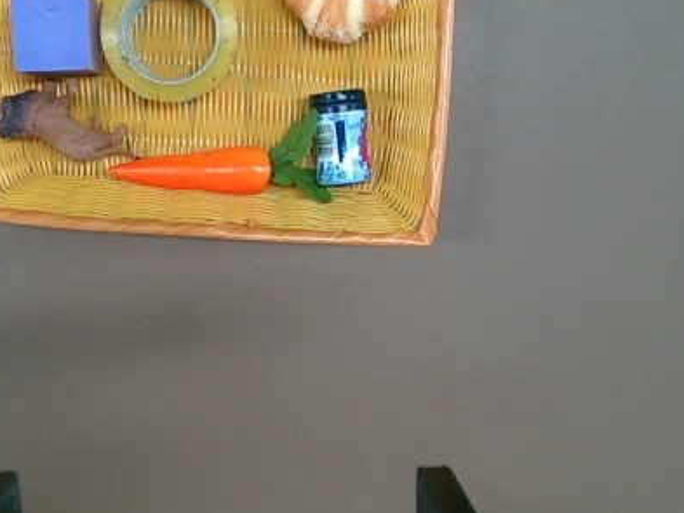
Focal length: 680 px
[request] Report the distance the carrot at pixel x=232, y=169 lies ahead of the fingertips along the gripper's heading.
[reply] ~16.7 in.
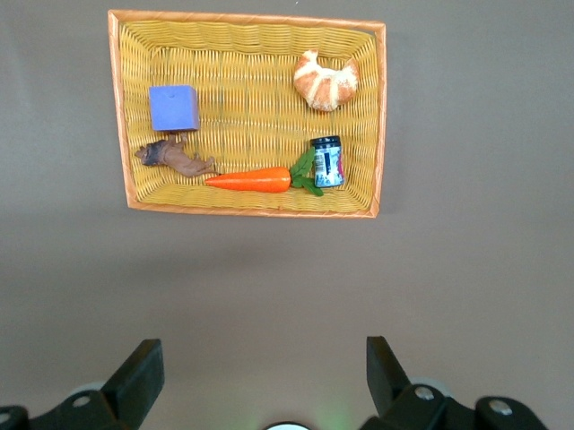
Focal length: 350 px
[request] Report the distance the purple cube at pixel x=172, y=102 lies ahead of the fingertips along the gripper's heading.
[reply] ~14.5 in.
